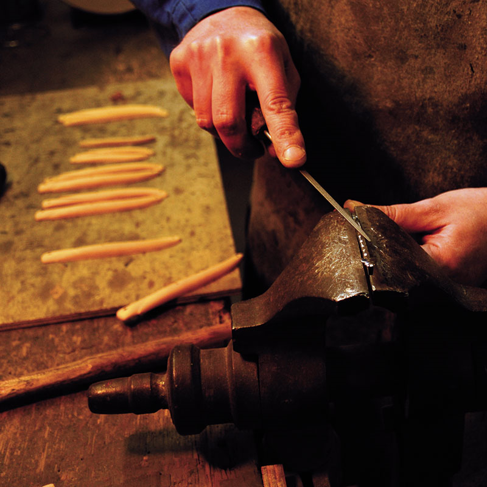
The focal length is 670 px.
Relative to the camera, the slender metal rod sits at a depth of 41.7cm.
In the real scene, the slender metal rod seen at (328, 197) and the cream bone handle blank seen at (108, 249) are separated by 23.8cm, point to point.
The distance separating point (38, 285) and point (333, 267) is roughly 29.9cm.
The distance from the camera to point (216, 361) is 39.1cm.
